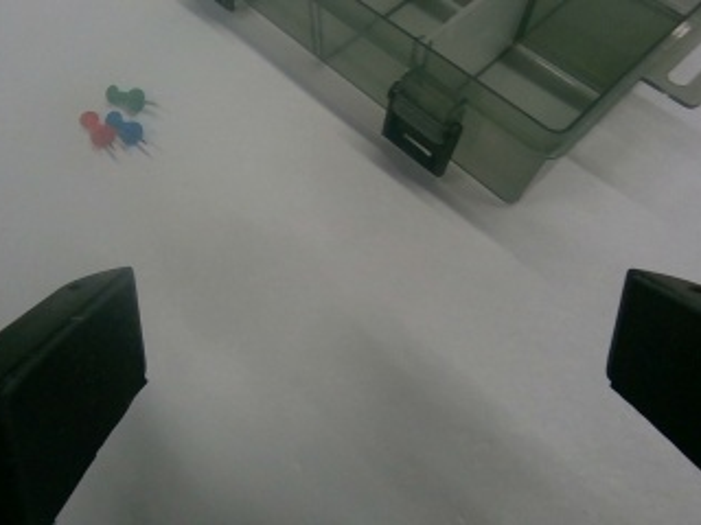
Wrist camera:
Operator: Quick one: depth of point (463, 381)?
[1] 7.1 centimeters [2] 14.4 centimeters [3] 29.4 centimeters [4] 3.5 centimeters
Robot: [2]
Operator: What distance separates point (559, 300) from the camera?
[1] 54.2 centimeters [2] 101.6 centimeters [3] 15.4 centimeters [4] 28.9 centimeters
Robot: [3]
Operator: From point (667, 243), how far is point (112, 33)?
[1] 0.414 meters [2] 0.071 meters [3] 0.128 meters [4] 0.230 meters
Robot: [4]
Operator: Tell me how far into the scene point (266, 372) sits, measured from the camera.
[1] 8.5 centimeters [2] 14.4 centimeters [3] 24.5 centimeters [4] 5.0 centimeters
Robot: [2]
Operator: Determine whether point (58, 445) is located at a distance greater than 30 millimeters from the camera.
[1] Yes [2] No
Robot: [1]
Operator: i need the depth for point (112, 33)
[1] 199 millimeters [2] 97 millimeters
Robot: [1]
